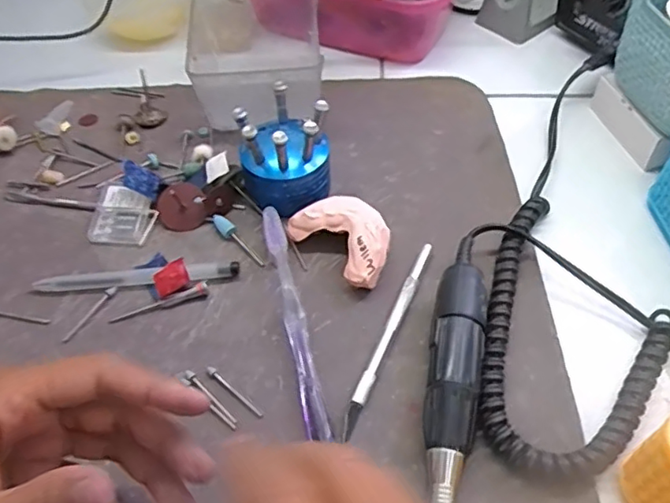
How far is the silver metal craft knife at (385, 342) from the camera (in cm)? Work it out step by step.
Edge pixels: (428, 244), (342, 437)
Actual size across the view ≈ 12.2 cm
Apparent size = √((428 - 342)² + (437 - 244)²) = 211 px
Focal length ≈ 580 px
Distance from the camera = focal length · actual size / apparent size = 580 · 12.2 / 211 = 33.5 cm
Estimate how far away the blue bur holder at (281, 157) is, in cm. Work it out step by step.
Edge pixels: (281, 81), (281, 217)
Actual size across the view ≈ 8.8 cm
Apparent size = 217 - 81 = 136 px
Distance from the camera = focal length · actual size / apparent size = 580 · 8.8 / 136 = 37.5 cm
